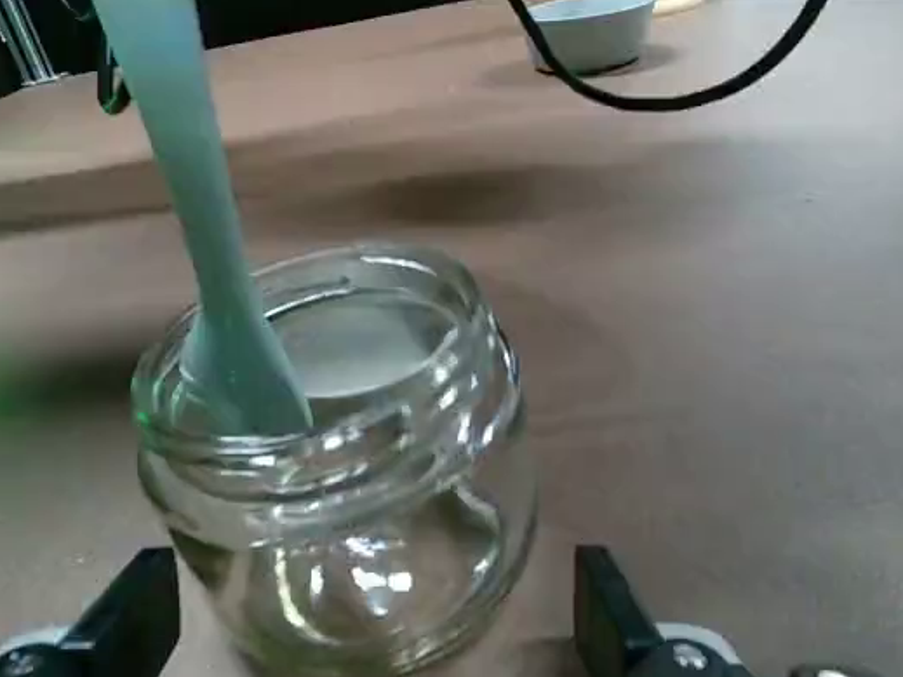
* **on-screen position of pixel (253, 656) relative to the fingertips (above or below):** below
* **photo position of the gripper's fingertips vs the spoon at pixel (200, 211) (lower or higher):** lower
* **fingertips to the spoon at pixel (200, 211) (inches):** 3
